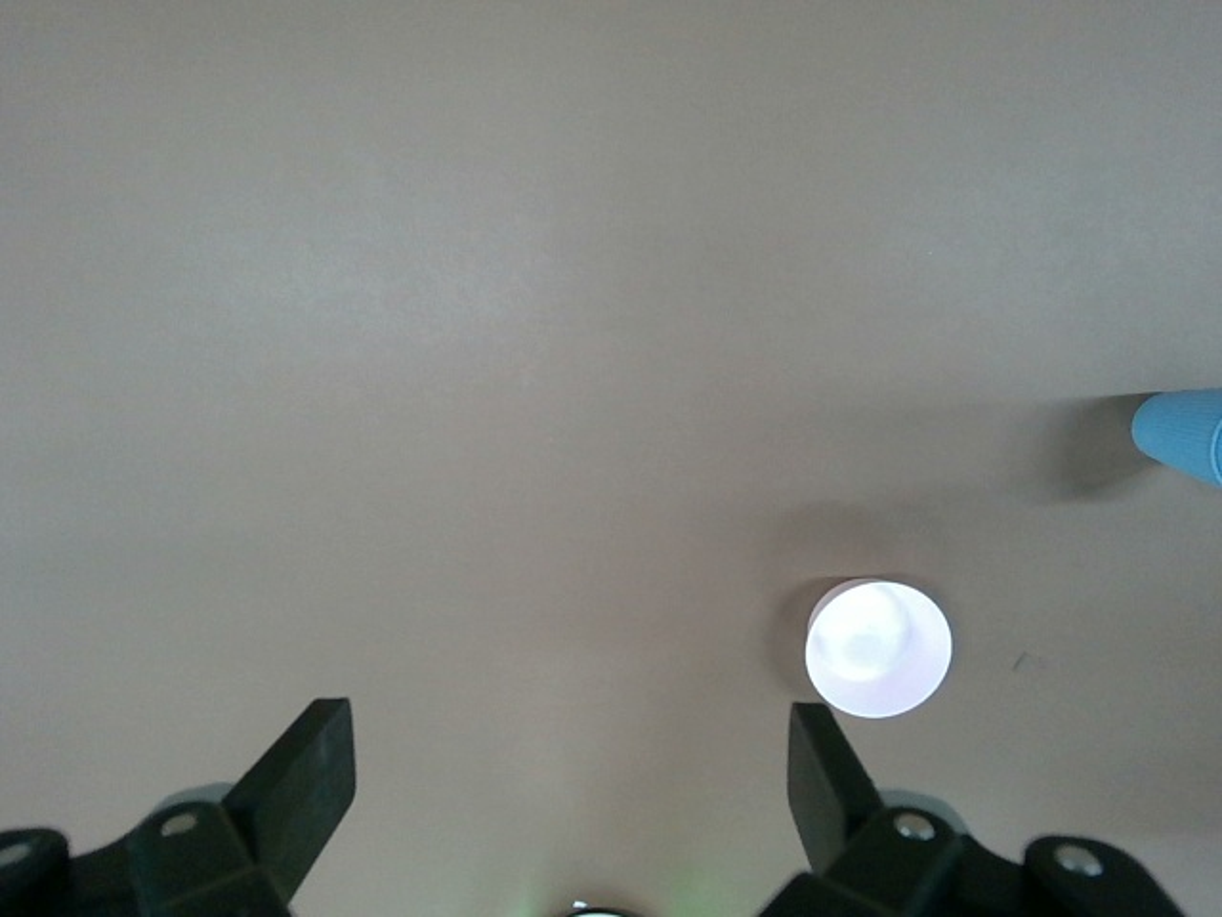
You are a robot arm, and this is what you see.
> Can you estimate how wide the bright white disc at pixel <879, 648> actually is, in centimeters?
The bright white disc at pixel <879, 648> is roughly 12.2 cm across.
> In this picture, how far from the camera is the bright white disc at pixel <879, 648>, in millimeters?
The bright white disc at pixel <879, 648> is at a depth of 634 mm.
